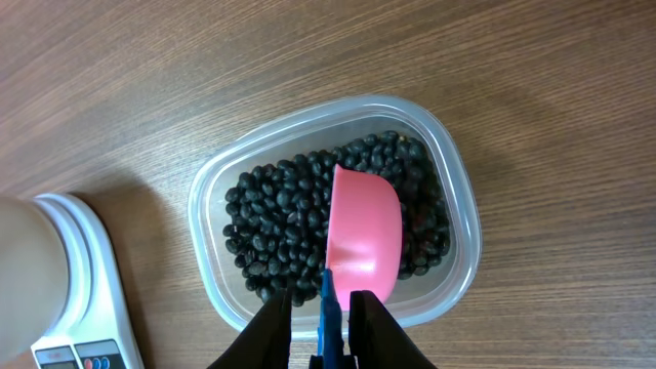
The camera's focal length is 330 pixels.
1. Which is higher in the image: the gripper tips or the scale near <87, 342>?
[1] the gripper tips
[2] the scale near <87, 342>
[1]
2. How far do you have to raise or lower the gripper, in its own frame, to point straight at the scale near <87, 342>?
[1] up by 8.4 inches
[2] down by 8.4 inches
[2]
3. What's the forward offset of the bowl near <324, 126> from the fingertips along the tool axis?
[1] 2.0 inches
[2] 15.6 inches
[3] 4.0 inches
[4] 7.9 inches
[3]
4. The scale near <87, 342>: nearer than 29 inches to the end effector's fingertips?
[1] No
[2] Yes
[2]
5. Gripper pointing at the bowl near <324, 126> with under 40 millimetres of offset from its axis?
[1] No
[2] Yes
[2]
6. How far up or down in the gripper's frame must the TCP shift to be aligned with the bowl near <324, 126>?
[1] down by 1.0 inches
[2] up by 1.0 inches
[2]
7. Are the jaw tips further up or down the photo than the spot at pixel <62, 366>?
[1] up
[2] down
[1]
